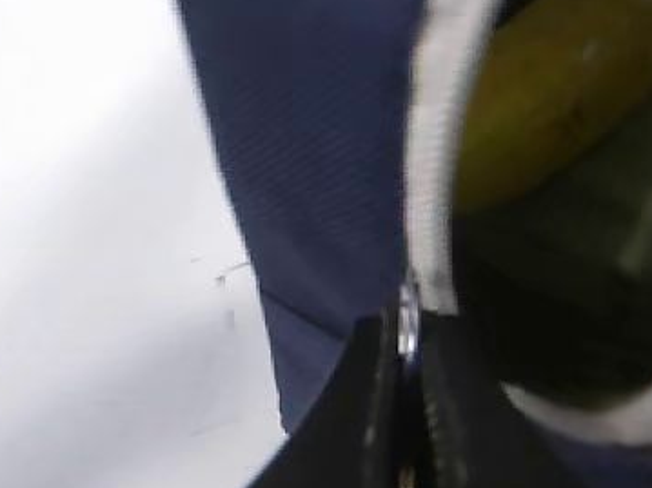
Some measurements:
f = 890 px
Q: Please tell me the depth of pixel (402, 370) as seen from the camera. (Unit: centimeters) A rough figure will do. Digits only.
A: 10
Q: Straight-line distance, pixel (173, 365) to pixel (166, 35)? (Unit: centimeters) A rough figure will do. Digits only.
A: 21
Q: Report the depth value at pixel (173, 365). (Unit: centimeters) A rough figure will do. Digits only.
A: 32
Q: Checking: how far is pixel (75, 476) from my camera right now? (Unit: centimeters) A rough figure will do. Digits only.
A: 30
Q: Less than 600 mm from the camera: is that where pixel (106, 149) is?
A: yes
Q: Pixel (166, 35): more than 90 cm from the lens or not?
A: no
